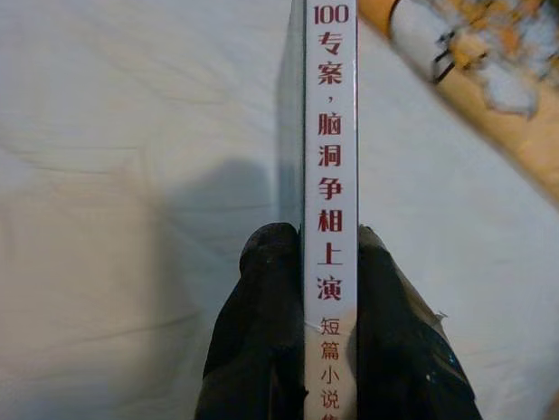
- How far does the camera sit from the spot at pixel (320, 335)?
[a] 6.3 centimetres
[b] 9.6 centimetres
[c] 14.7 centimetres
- a
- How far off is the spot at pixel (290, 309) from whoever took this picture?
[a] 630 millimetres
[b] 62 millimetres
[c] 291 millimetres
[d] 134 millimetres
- b
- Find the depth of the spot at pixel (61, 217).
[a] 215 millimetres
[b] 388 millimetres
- a
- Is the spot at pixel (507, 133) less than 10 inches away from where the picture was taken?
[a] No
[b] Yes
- a
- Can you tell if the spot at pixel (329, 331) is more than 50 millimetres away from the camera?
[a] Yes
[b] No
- a
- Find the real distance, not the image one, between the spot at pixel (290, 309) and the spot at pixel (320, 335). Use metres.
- 0.007 metres.
